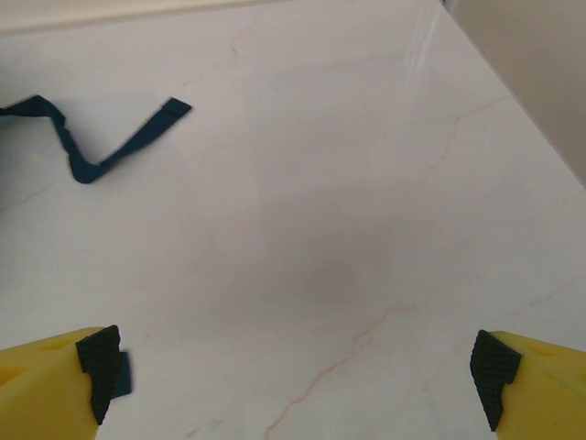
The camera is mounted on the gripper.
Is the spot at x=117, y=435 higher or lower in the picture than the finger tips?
The spot at x=117, y=435 is lower in the picture.
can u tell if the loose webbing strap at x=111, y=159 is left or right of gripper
Should be left.
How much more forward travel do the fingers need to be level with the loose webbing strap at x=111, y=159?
Looks like 20.6 cm.
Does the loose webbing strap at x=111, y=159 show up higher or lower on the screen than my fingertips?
In the picture, the loose webbing strap at x=111, y=159 appears higher than the fingertips.
